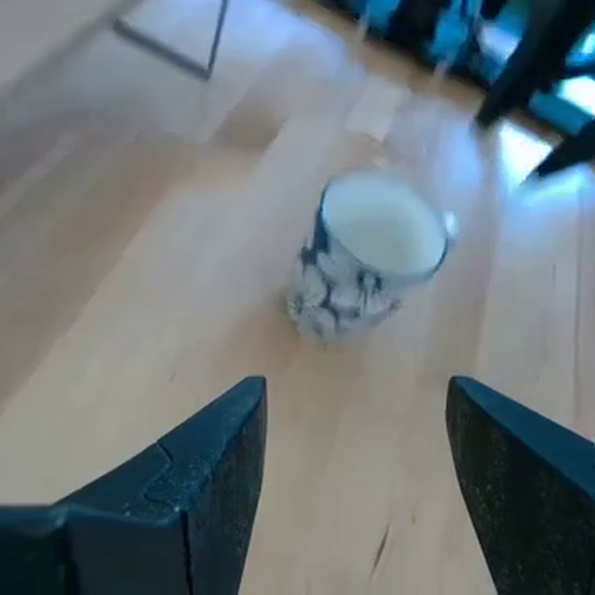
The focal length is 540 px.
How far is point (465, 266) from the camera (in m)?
0.499
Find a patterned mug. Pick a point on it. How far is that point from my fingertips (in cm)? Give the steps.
Where the fingertips would meet: at (355, 396), depth ≈ 11.0 cm
Patterned mug: at (379, 242), depth ≈ 33.7 cm
Ahead = object depth − fingertip depth = 33.7 − 11.0 = 22.7 cm
Right of the fingertips ≈ 3.6 cm
Down from the fingertips ≈ -5.7 cm
Straight-line distance = √(ahead² + right² + down²) = √(22.7² + 3.6² + (-5.7)²) = 23.7 cm
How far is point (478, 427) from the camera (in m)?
0.089
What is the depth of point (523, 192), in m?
0.595
